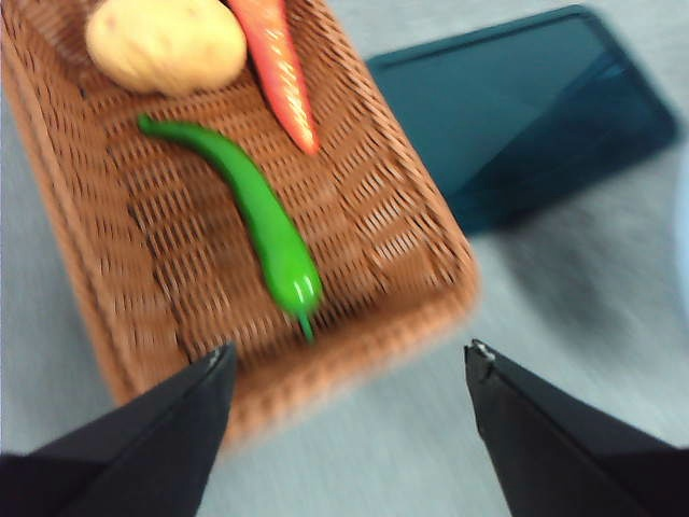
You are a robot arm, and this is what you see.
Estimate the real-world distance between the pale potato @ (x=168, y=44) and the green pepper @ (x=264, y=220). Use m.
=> 0.117 metres
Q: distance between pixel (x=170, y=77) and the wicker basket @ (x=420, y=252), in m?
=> 0.186 metres
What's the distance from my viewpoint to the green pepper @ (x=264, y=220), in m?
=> 0.286 metres
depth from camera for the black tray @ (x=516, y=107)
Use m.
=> 0.410 metres
